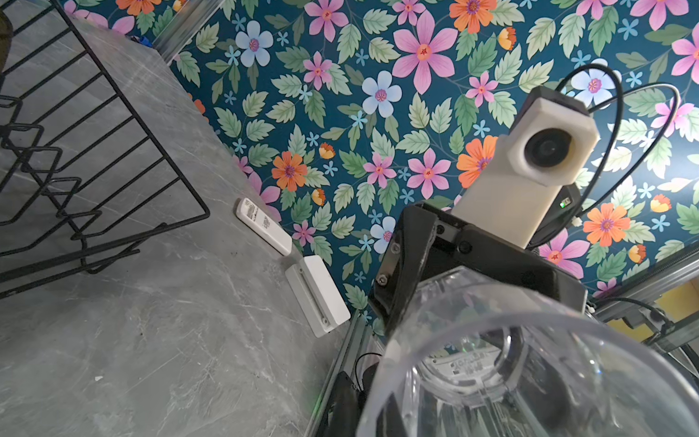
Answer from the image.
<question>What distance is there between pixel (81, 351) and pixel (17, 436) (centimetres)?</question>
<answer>~6.9 centimetres</answer>
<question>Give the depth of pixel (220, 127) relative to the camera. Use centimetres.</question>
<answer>~77.7 centimetres</answer>
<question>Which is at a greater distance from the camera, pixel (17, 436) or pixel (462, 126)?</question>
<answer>pixel (462, 126)</answer>
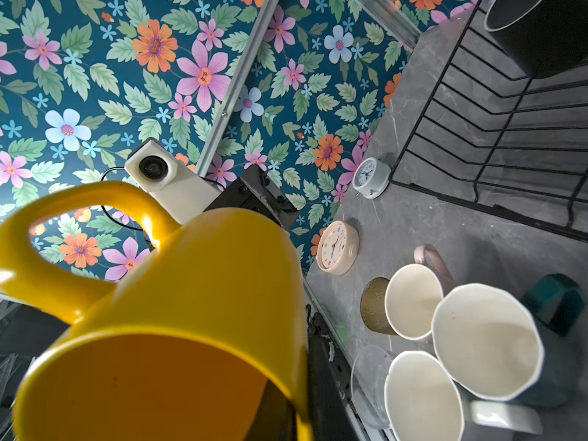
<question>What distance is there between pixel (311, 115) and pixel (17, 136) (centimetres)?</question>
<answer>~70.7 centimetres</answer>
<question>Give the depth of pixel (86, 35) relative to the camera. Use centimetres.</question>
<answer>~54.9 centimetres</answer>
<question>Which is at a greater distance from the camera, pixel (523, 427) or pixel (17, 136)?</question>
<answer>pixel (17, 136)</answer>
